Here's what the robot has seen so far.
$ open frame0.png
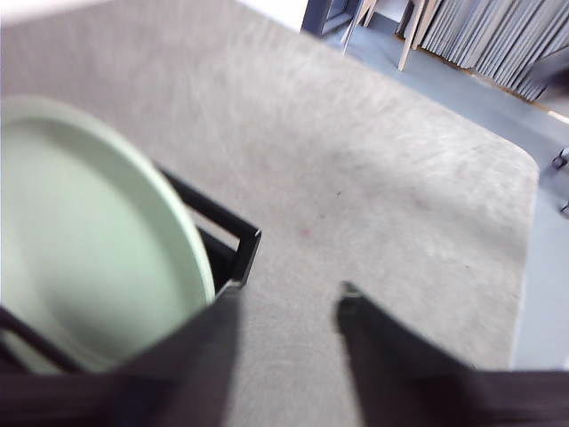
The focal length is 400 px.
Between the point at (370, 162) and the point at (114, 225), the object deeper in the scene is the point at (370, 162).
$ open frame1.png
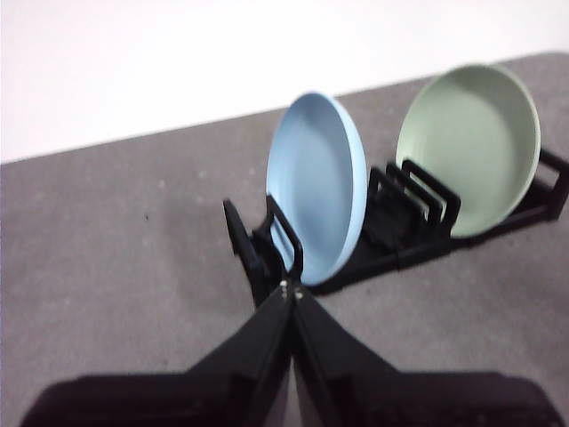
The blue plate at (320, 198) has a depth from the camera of 17.1 inches.
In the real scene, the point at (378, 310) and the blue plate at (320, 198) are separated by 5.2 inches, point to point.
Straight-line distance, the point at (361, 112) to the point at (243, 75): 9.4 inches.
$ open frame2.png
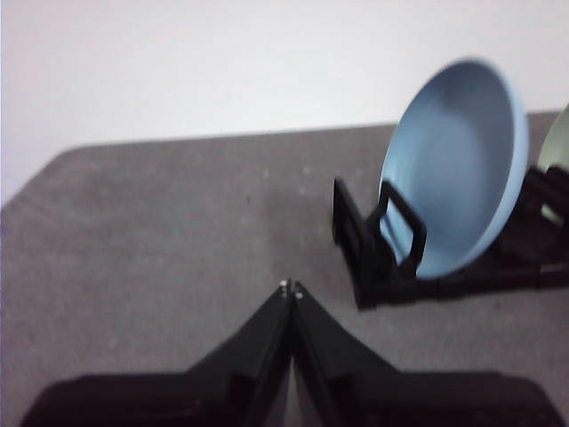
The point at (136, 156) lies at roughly 27.5 inches from the camera.
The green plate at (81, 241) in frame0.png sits 10.8 inches from the camera.
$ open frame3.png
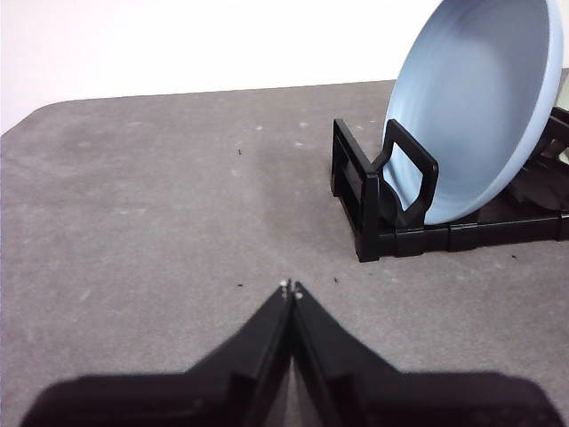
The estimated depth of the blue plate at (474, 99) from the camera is 12.9 inches.
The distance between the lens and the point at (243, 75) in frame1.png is 30.5 inches.
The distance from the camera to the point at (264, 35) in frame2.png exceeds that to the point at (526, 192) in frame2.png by 11.2 inches.
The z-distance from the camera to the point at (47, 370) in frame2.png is 12.6 inches.
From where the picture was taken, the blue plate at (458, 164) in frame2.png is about 14.7 inches away.
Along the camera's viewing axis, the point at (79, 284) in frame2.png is 16.1 inches out.
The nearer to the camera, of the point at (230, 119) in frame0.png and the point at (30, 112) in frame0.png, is the point at (30, 112) in frame0.png.
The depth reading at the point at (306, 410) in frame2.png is 3.9 inches.
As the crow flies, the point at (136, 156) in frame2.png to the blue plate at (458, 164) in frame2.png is 21.0 inches.
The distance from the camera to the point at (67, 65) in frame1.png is 26.3 inches.
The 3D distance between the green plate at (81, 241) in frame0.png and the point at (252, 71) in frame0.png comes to 19.1 inches.
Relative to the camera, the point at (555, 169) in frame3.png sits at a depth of 15.0 inches.
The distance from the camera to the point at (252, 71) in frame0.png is 26.7 inches.
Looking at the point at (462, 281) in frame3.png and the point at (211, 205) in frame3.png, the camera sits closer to the point at (462, 281) in frame3.png.
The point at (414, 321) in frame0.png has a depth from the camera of 16.5 inches.
